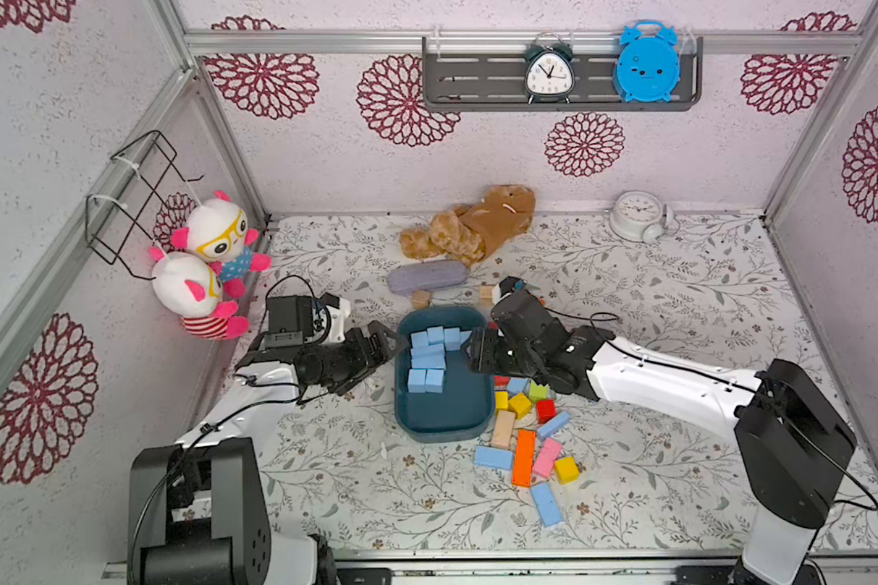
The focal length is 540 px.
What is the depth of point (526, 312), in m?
0.66
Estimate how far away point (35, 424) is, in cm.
66.4
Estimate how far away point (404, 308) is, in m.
1.08
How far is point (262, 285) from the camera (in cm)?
111.7
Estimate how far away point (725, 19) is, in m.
0.94
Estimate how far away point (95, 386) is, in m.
0.77
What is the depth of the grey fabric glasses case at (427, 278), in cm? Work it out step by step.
True size ≈ 16.2 cm
Endpoints: (388, 278), (466, 278)
Size in the image = 466 - 388 = 78 px
Depth = focal length * true size / size in the image = 540 * 16.2 / 78 = 112.2 cm
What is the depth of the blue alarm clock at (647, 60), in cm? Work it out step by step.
True size ≈ 10.9 cm
Endpoints: (614, 60), (680, 60)
Size in the image = 680 - 614 = 66 px
Depth = focal length * true size / size in the image = 540 * 10.9 / 66 = 89.2 cm
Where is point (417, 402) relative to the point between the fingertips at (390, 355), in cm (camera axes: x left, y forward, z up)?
-3.9, 4.3, -8.9
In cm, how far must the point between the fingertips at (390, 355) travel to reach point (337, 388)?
10.8
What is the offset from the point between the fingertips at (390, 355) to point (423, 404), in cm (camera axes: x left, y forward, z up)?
-5.0, 4.2, -9.3
